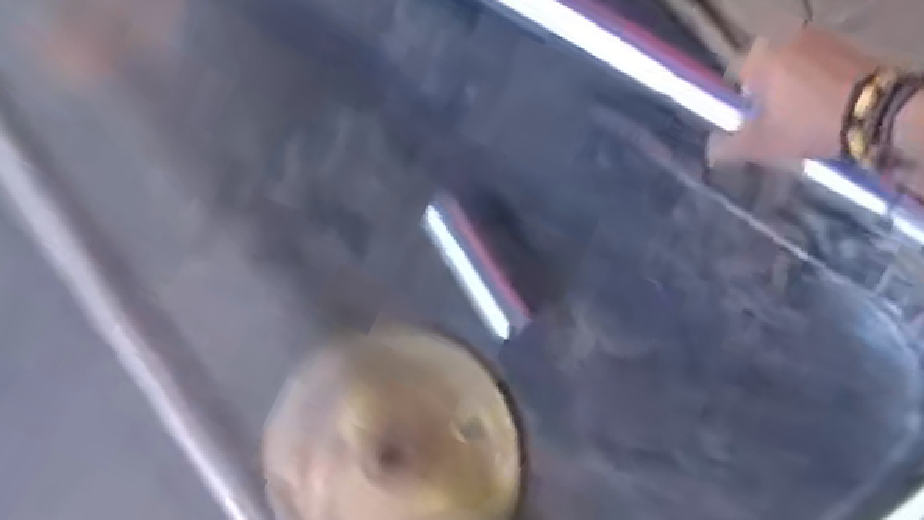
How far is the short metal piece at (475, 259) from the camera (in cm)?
79.1
